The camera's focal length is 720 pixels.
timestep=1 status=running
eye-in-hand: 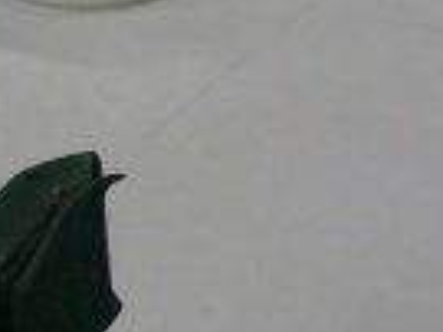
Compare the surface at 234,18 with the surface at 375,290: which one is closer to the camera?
The surface at 375,290.
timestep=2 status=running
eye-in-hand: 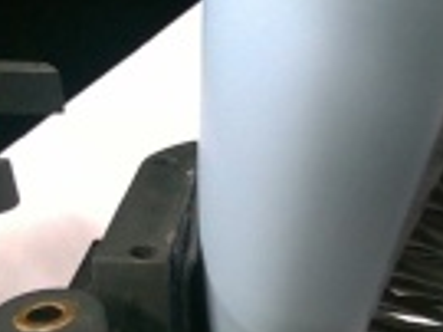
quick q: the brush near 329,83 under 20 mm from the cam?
Nope.
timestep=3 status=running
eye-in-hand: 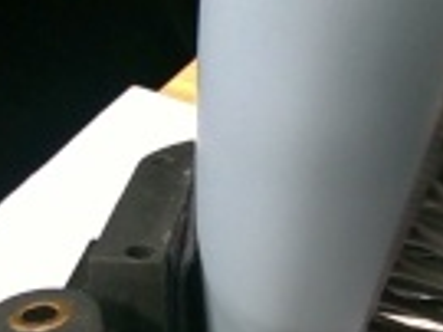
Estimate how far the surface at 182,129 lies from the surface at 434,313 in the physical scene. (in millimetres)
About 480 mm.
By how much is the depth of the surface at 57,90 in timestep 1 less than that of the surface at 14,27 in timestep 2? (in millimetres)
838 mm.
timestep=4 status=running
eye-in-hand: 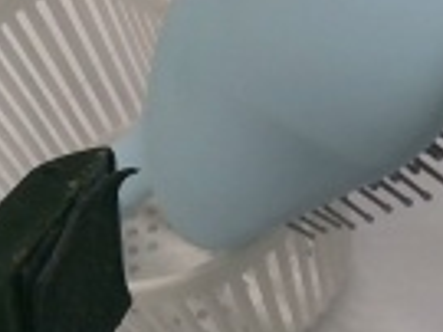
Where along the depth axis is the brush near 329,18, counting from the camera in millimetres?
About 114 mm.
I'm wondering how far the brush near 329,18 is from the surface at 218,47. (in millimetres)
About 32 mm.
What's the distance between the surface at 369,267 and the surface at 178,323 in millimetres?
About 97 mm.
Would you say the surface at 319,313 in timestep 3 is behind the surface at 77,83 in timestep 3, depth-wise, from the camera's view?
Nope.
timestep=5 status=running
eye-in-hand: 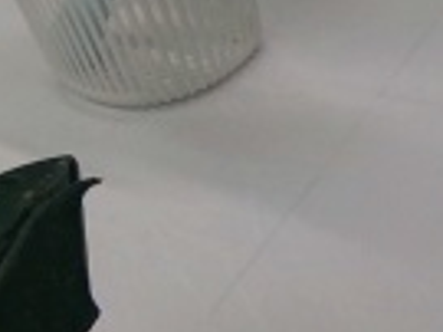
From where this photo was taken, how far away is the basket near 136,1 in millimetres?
About 323 mm.
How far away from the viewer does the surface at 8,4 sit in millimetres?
About 519 mm.
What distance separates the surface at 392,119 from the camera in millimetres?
About 312 mm.
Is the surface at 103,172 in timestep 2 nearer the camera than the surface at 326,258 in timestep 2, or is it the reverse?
The surface at 326,258 in timestep 2.
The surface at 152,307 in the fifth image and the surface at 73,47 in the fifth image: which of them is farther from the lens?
The surface at 73,47 in the fifth image.
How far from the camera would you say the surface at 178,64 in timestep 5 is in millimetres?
About 350 mm.
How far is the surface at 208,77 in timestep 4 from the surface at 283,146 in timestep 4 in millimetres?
About 25 mm.
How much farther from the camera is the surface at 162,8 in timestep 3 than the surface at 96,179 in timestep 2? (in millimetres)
949 mm.
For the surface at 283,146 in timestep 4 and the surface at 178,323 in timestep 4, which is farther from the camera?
The surface at 178,323 in timestep 4.
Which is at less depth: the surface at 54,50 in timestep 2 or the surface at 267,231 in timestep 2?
The surface at 267,231 in timestep 2.
